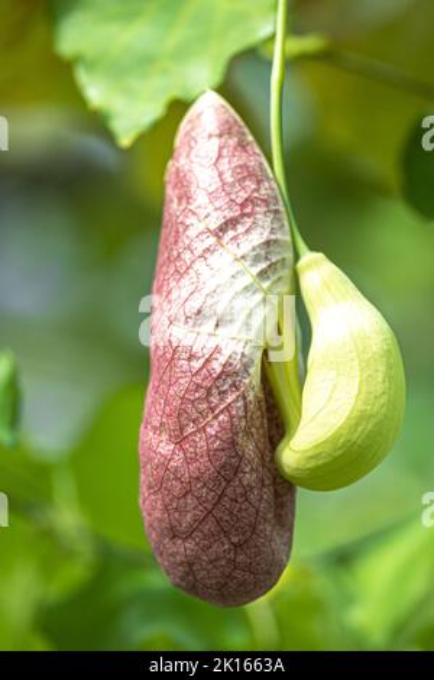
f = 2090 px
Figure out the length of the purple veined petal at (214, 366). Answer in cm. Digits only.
12.6
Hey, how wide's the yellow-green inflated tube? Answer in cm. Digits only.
2.4
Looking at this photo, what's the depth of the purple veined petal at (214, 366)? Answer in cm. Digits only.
51.6
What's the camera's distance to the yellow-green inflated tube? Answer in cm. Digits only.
51.2
